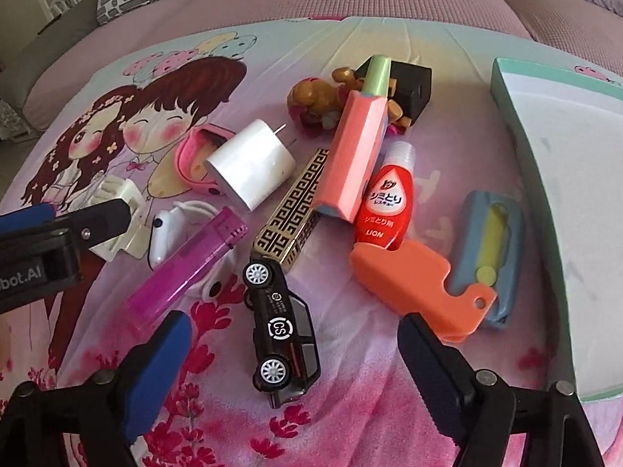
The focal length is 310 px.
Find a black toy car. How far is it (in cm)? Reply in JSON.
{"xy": [285, 340], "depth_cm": 12.0}
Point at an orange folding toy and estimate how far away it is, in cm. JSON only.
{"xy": [409, 275], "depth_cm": 12.9}
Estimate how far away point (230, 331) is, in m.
0.15
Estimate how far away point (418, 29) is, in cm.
25.6
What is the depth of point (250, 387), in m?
0.14
